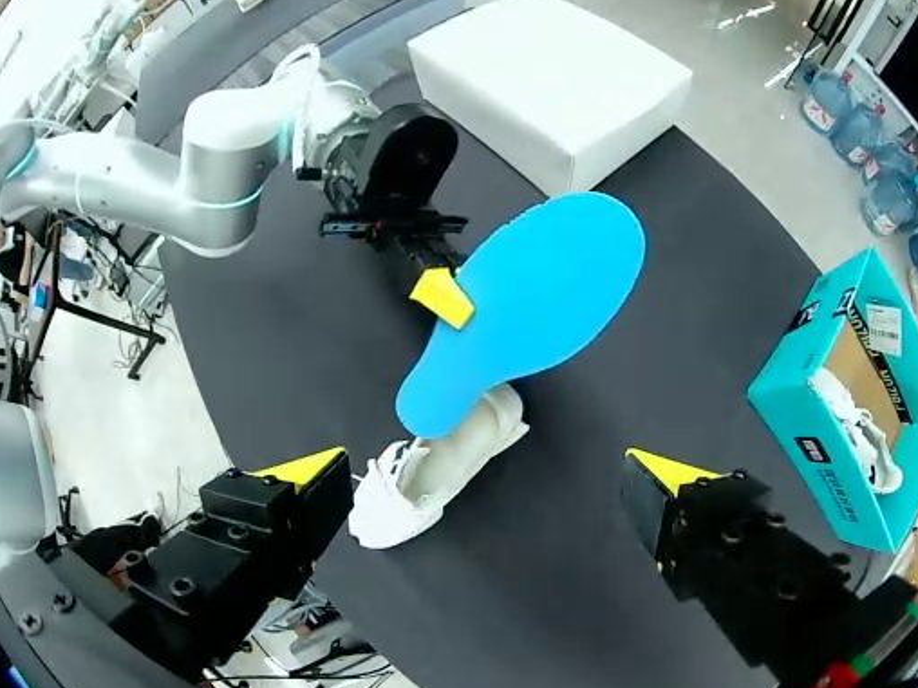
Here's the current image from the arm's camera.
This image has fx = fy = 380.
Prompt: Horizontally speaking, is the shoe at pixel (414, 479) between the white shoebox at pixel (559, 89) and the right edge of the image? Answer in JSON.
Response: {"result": "no"}

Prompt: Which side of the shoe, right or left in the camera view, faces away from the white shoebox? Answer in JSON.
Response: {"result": "left"}

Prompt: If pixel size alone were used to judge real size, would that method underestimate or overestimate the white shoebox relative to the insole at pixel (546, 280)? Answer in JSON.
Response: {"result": "underestimate"}

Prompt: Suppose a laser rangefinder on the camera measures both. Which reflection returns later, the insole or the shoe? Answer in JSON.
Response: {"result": "the shoe"}

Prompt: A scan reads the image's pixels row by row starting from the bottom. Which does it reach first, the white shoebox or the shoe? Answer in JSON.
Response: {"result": "the shoe"}

